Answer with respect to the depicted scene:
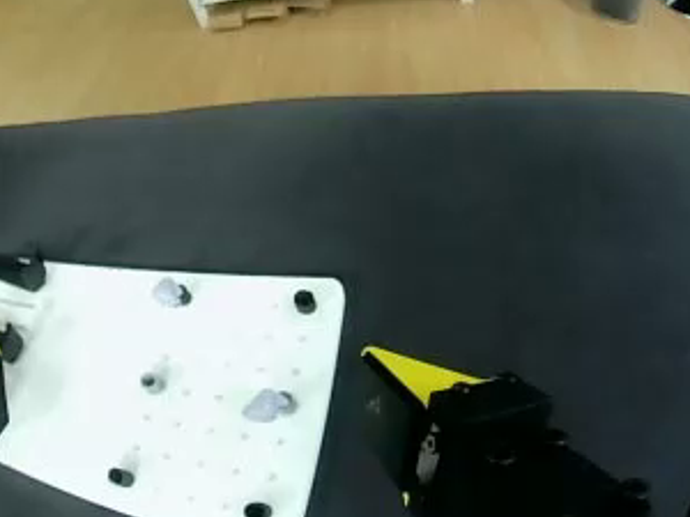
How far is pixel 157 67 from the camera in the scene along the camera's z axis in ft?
5.860

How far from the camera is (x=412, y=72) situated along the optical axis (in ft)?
5.026

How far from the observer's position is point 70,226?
355 millimetres

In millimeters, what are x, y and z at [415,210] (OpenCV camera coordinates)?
(47, -30, 320)

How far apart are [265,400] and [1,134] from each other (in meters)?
0.465

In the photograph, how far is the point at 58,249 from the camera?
1.127ft

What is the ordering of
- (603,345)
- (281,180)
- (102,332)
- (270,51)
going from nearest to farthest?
(603,345) → (102,332) → (281,180) → (270,51)

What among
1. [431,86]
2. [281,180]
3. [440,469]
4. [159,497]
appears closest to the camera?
[440,469]

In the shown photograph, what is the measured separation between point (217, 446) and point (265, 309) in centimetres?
8.8

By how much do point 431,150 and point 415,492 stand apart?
29.1 cm

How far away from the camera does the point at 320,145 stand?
1.196 feet

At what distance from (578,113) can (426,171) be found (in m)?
0.140

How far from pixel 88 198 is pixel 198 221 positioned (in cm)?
11.7

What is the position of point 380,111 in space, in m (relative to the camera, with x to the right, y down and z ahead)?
(0.031, -0.114, 0.375)

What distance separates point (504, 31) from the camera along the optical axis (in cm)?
157.9

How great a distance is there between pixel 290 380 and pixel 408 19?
5.731 ft

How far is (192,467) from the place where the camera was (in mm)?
241

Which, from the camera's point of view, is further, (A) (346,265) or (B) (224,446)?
(A) (346,265)

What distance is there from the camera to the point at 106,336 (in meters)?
0.290

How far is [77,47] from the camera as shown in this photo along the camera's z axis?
2031mm

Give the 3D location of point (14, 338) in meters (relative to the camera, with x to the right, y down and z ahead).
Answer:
(-0.210, 0.061, 0.264)

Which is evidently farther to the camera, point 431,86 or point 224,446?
point 431,86

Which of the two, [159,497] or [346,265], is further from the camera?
[346,265]
